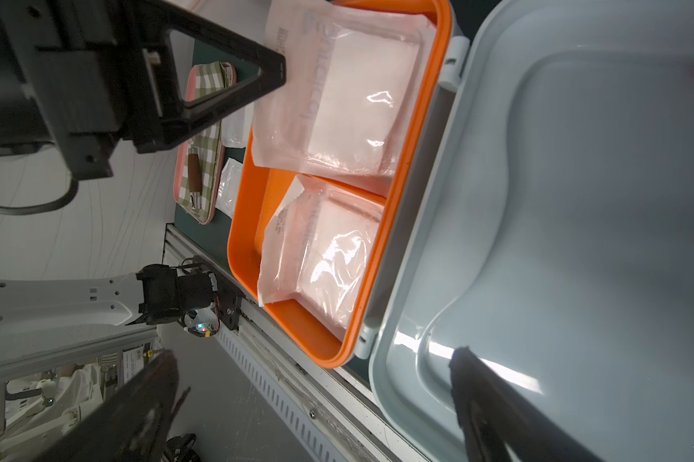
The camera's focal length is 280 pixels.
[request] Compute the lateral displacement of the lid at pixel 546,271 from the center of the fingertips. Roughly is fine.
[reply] Best guess: 4 in to the right.
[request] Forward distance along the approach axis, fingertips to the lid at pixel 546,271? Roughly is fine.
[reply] The lid at pixel 546,271 is 2 in ahead.
